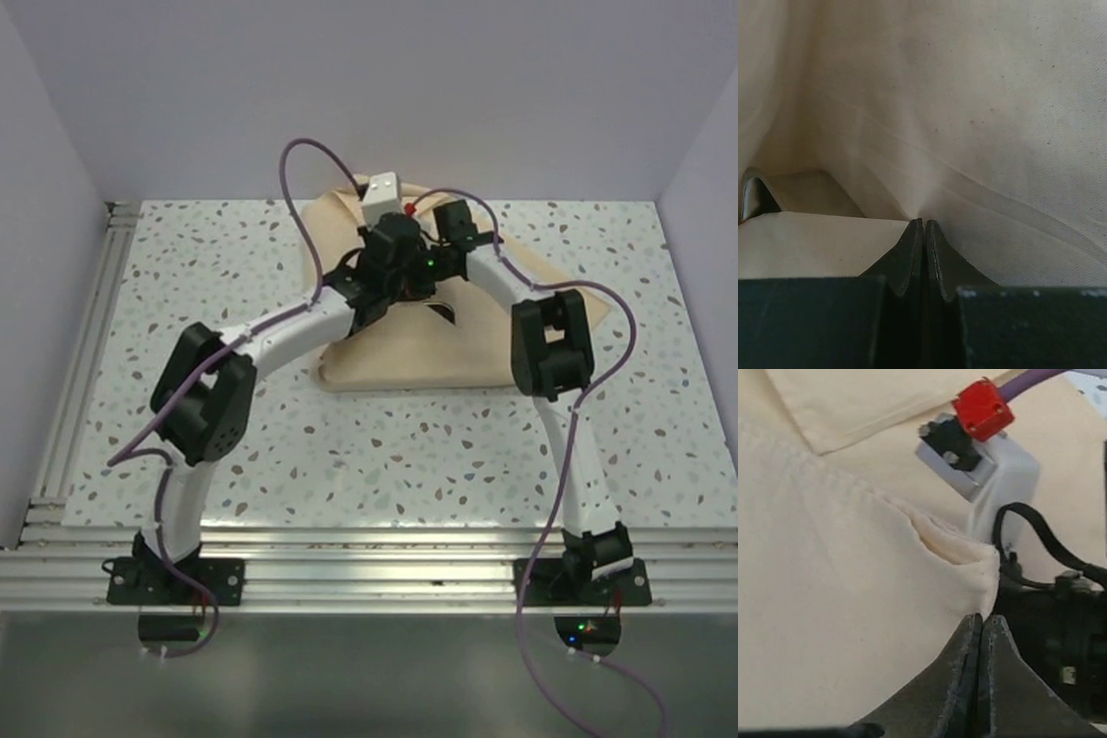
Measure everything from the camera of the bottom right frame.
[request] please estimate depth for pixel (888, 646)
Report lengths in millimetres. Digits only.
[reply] 277
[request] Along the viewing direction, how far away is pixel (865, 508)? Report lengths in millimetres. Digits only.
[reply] 316
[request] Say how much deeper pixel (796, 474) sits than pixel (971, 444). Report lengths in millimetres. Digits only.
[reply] 115
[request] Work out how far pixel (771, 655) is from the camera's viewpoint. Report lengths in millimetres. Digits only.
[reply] 298
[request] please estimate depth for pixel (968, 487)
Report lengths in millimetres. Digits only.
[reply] 225
